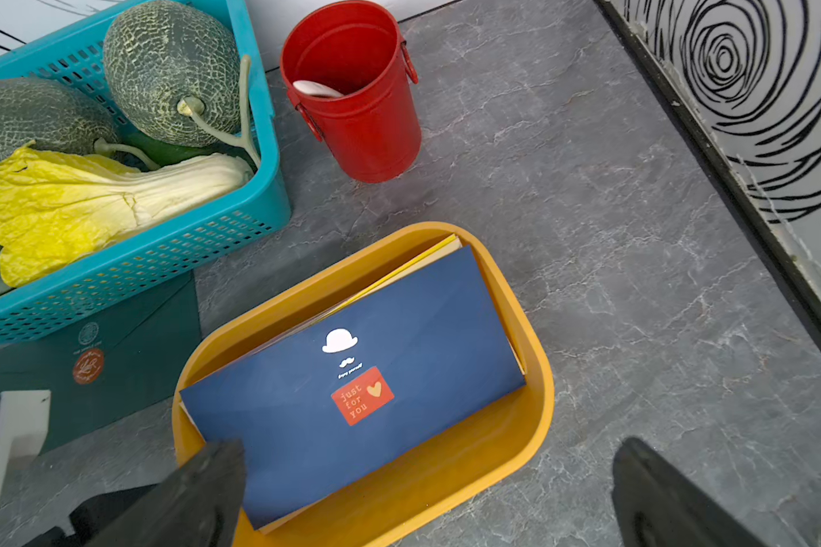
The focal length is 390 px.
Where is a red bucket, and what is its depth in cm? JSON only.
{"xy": [347, 46], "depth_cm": 34.5}
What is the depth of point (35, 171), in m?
0.309
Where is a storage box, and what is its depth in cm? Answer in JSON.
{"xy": [366, 516], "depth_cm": 25.9}
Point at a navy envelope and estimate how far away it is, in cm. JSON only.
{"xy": [427, 332], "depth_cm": 27.5}
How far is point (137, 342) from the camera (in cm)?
36.3
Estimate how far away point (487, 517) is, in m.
0.276
